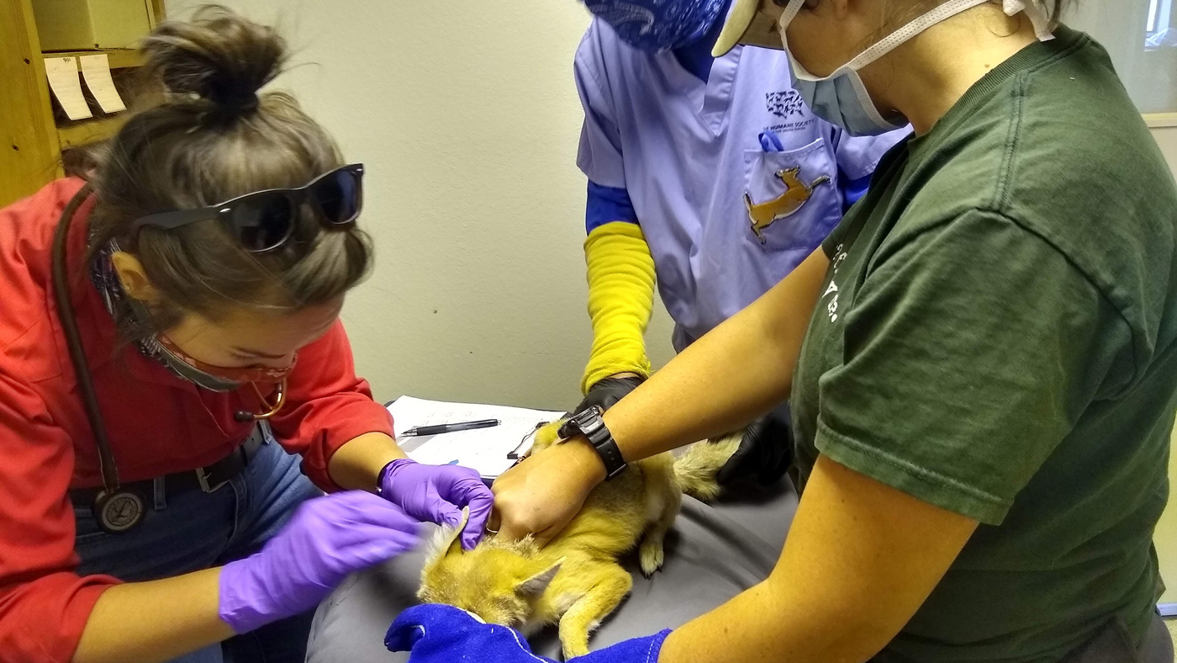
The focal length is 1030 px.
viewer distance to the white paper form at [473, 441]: 57 inches
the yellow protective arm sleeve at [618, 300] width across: 3 inches
